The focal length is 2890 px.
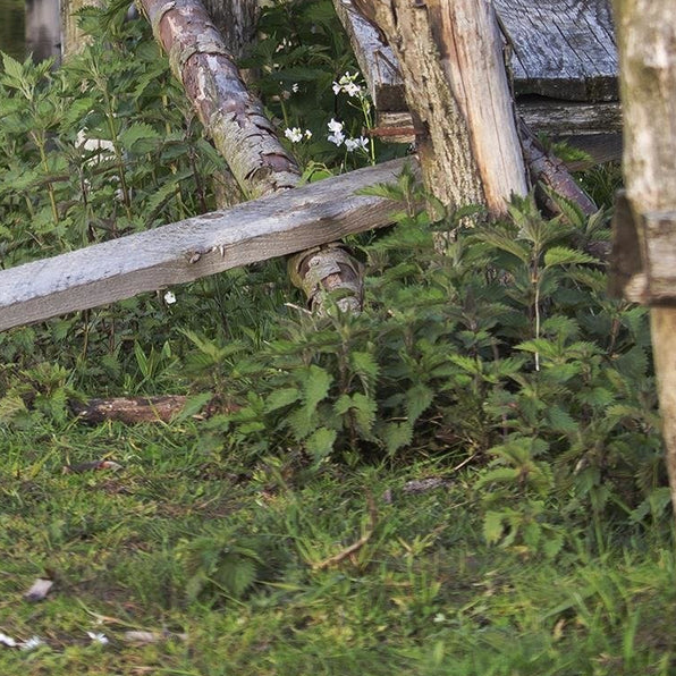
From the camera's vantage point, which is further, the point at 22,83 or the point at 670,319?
the point at 22,83

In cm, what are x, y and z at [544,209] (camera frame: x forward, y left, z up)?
(952, -68, 42)

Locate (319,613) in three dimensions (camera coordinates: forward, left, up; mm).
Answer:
(6928, 45, -660)

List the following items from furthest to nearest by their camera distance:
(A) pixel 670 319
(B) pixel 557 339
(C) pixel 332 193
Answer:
(C) pixel 332 193
(B) pixel 557 339
(A) pixel 670 319

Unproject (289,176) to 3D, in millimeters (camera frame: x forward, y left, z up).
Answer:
(10356, 173, 579)

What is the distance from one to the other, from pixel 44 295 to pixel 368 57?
55.3 inches

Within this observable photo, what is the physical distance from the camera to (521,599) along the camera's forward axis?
6.84 metres

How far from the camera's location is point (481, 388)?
27.2 feet

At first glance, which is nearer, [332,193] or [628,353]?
[628,353]

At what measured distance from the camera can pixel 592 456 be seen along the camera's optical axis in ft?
24.9

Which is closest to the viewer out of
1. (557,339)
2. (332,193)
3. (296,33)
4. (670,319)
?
(670,319)

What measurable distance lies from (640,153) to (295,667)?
143 cm

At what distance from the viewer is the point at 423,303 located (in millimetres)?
8458

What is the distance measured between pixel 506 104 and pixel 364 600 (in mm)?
2392

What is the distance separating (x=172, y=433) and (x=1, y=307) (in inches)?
28.6

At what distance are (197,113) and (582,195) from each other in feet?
6.97

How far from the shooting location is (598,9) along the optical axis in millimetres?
9998

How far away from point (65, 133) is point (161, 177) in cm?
89

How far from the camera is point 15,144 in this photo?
38.4 ft

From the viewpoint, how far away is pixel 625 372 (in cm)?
808

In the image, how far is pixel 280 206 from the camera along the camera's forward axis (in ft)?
31.8

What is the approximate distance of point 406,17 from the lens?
8809 millimetres

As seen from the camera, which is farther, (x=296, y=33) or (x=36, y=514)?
(x=296, y=33)
